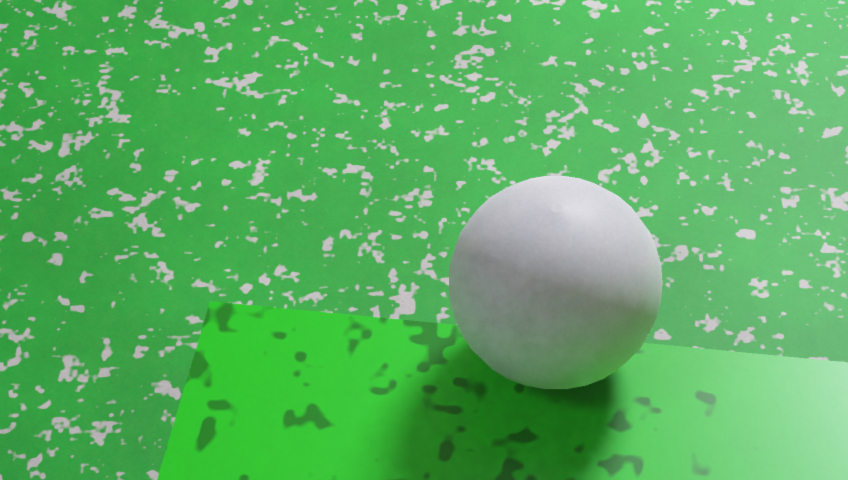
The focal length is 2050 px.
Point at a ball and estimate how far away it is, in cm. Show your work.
Position in the image: (555, 282)
Opposite edges: (449, 282), (661, 282)
Size in the image = 661 - 449 = 212 px
True size ≈ 4.6 cm
Distance from the camera = focal length · true size / size in the image = 2050 · 4.6 / 212 = 44.5 cm
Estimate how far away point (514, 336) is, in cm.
43.2
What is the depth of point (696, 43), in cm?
53.9
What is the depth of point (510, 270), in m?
0.430
